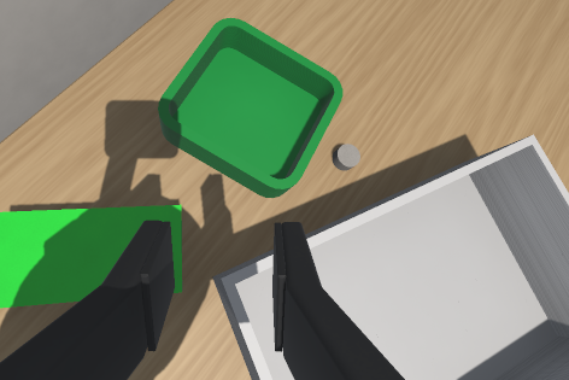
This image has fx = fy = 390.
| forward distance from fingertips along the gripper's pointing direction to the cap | 16.2 centimetres |
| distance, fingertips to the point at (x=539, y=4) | 42.1 centimetres |
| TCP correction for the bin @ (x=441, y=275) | 13.8 centimetres to the right; 11.0 centimetres down |
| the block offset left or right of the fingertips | 9.6 centimetres to the left |
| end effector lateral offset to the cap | 7.2 centimetres to the right |
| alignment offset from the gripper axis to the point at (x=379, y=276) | 9.1 centimetres to the right; 10.4 centimetres down |
